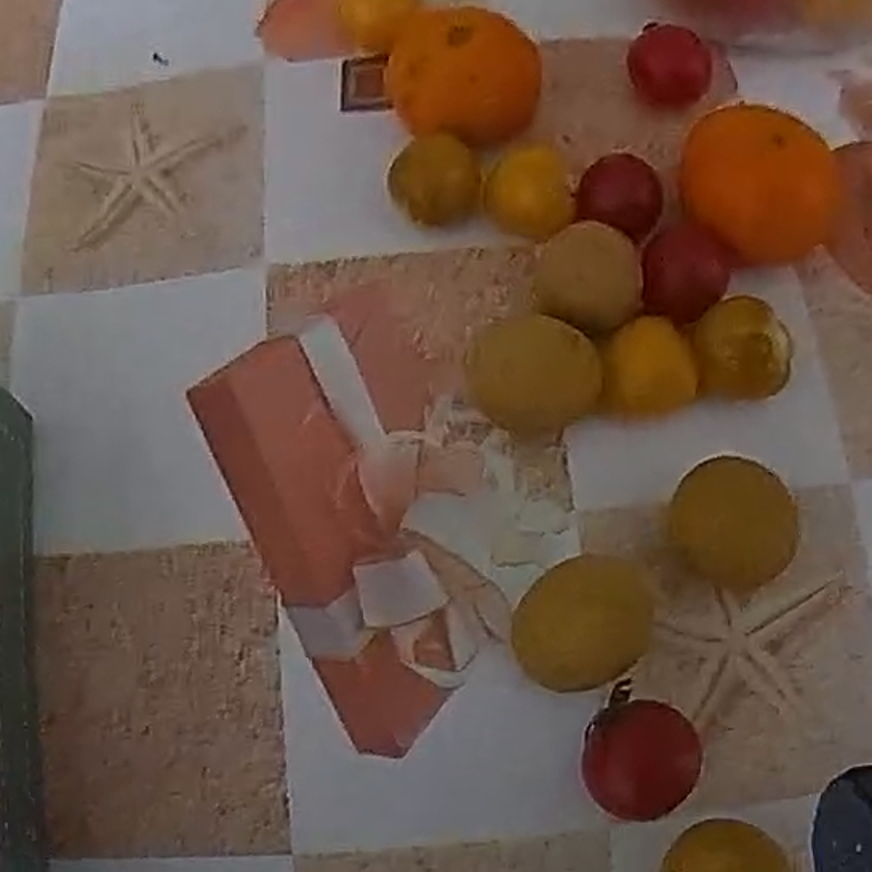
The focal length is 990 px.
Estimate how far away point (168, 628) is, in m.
0.202
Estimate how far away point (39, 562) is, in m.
0.208
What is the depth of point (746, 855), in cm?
16.5
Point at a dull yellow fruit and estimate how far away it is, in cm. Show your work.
Position in the image: (580, 621)
Edge pixels: (512, 623), (652, 623)
Apparent size = 652 - 512 = 140 px
True size ~ 2.6 cm
Depth = focal length * true size / apparent size = 990 * 2.6 / 140 = 18.4 cm
